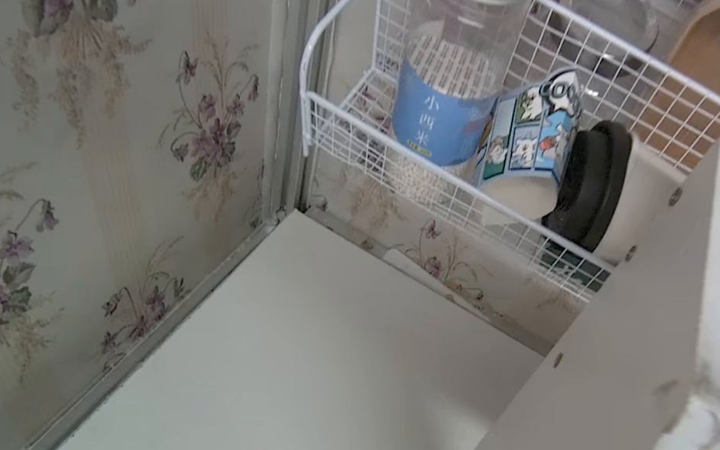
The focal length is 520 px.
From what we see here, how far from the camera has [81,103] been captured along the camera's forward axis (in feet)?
1.27

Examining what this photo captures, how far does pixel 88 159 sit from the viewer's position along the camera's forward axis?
1.340ft

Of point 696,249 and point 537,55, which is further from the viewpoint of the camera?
point 537,55

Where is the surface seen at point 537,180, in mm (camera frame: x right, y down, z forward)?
(105, -24, 300)

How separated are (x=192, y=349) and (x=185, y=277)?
10.4cm

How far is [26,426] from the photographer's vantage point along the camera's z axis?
0.46 meters

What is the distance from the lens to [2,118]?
0.34 meters

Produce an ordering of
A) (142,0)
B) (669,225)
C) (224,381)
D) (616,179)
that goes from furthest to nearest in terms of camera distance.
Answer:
(224,381)
(142,0)
(616,179)
(669,225)

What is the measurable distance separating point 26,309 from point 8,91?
0.493ft

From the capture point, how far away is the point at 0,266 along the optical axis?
1.248 feet

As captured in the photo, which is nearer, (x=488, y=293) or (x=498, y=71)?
(x=498, y=71)

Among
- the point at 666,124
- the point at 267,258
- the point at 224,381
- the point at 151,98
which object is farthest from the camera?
the point at 267,258

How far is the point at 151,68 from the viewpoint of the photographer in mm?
424

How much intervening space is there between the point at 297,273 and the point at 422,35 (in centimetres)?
33.0

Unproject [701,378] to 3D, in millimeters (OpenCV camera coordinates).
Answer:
(76, 32, 101)

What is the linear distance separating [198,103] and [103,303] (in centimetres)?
17.6

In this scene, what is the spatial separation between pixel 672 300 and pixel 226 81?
43.8 cm

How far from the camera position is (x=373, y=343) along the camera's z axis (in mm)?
528

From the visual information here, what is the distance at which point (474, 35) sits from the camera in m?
0.28

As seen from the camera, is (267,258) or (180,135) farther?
(267,258)

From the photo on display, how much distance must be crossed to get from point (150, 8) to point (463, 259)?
14.44 inches

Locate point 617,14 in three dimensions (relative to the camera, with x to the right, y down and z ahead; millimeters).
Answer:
(167, -126, 336)

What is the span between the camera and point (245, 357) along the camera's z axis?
49.5 centimetres
